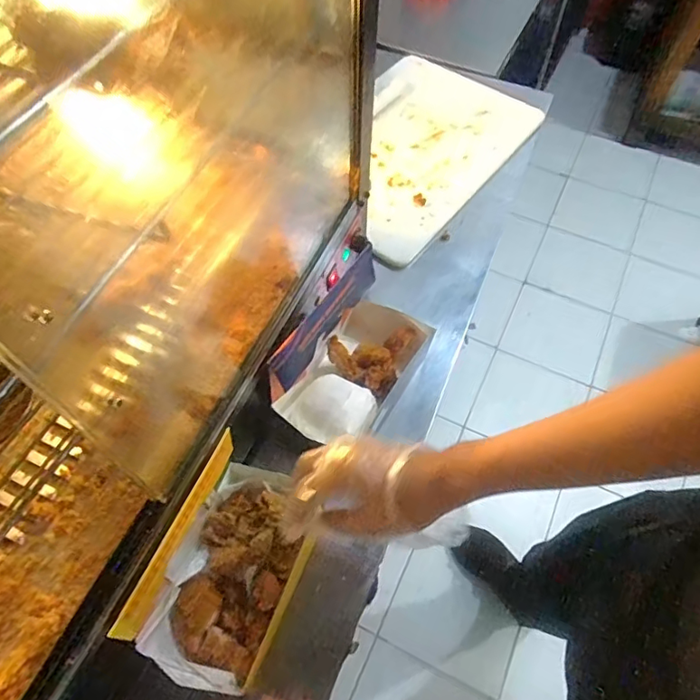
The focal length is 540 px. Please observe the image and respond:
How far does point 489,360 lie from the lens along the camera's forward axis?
1.670m

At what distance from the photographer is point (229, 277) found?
0.595m

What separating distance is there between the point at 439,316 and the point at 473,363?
982 mm

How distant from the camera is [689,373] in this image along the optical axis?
0.375m

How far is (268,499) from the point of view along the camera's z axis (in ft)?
1.784

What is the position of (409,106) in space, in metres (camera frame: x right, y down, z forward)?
(0.102, -0.421, 0.930)

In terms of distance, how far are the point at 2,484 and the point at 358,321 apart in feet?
1.344

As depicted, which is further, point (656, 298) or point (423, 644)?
point (656, 298)

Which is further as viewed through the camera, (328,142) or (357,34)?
(328,142)

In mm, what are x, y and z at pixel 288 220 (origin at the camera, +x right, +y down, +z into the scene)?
(-78, -167, 691)

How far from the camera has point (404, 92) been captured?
938mm

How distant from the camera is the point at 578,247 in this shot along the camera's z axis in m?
1.845

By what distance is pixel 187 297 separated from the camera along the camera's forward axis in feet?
1.911

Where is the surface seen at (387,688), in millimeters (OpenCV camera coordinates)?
(84, 756, 1201)

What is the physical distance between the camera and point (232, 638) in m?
0.513

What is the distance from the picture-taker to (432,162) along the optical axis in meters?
0.881

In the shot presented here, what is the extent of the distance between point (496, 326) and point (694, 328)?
23.02 inches

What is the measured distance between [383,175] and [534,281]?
111.8cm

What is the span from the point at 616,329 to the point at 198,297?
5.016 feet

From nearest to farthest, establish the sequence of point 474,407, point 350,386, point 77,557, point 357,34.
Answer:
point 77,557
point 357,34
point 350,386
point 474,407

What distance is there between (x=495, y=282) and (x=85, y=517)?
156.1 centimetres

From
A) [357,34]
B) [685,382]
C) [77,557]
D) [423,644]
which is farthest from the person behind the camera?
[423,644]
